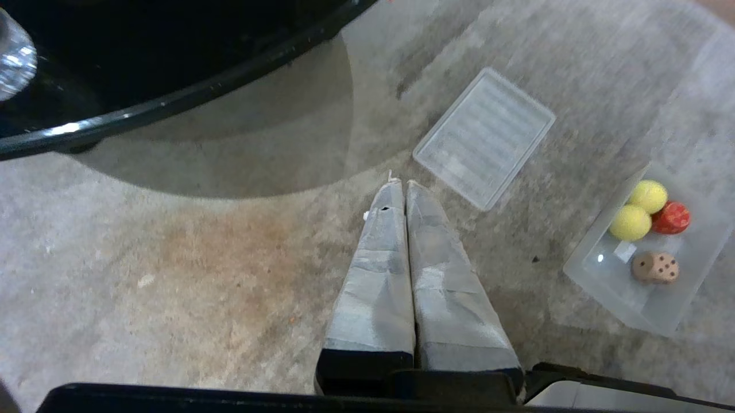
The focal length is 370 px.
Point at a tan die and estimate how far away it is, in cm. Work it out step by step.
Location: (656, 267)
Edge pixels: (654, 283), (655, 252)
Size in pixels = sqrt((655 - 654)**2 + (283 - 252)**2) = 31 px
Physical size ~ 5.7 cm
Distance from the camera = focal length * physical size / size in pixels = 370 * 5.7 / 31 = 68.0 cm
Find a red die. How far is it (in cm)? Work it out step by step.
Location: (670, 218)
Edge pixels: (671, 201), (671, 234)
Size in pixels = 234 - 201 = 33 px
Physical size ~ 6.4 cm
Distance from the camera = focal length * physical size / size in pixels = 370 * 6.4 / 33 = 71.8 cm
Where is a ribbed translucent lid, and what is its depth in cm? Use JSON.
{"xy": [483, 136], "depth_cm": 74.6}
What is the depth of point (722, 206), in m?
0.75
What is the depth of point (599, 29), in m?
0.85
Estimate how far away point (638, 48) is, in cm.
84.1
